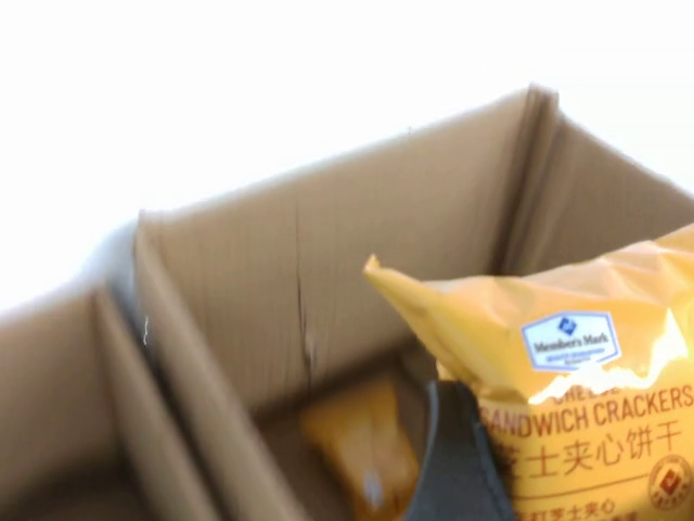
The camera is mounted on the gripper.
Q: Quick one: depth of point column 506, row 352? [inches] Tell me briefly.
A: Looks like 3.6 inches.
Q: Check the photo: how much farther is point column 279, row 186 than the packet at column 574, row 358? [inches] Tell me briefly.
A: Looks like 9.3 inches.
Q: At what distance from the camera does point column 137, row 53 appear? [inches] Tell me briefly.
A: 10.3 inches, roughly.
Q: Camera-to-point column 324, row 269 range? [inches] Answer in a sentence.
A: I'd estimate 14.9 inches.
